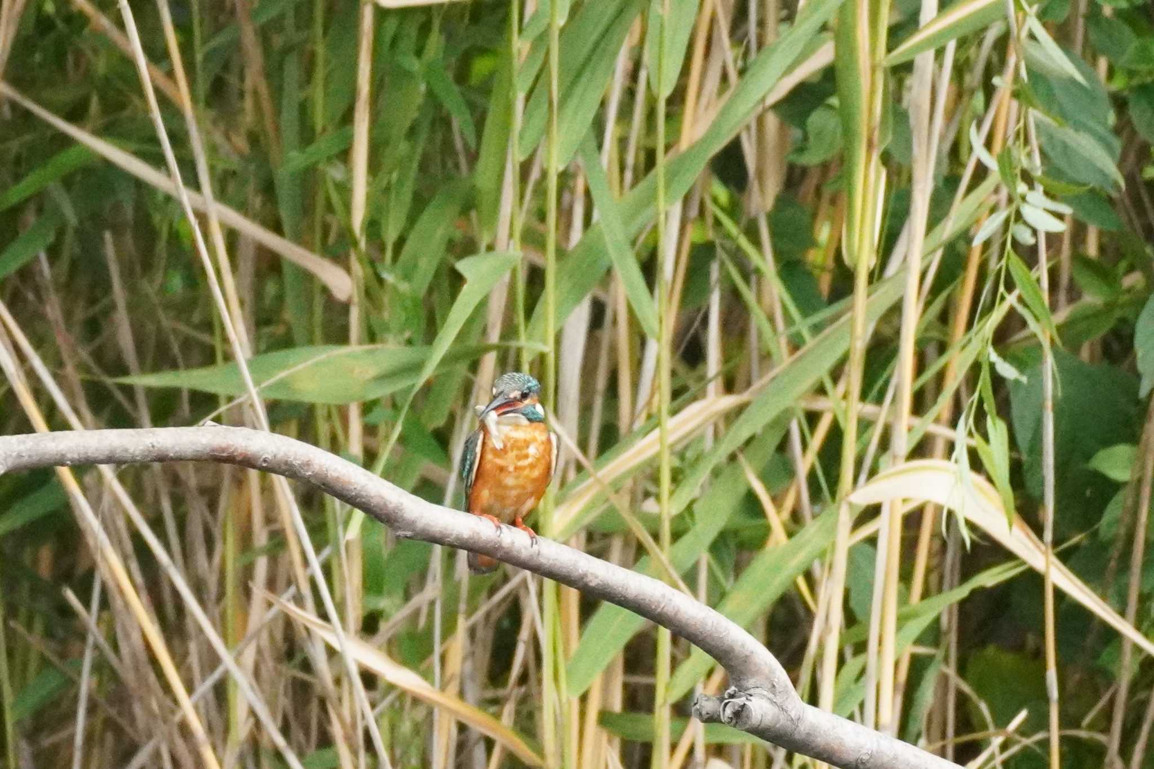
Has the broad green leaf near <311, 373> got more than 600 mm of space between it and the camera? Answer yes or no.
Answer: yes
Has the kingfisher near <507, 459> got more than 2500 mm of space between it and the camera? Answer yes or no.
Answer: no
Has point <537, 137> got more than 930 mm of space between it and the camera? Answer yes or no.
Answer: yes
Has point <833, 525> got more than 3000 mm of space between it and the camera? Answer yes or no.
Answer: no
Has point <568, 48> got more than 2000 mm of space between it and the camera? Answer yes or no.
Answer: no
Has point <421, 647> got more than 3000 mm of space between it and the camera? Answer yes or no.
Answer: no
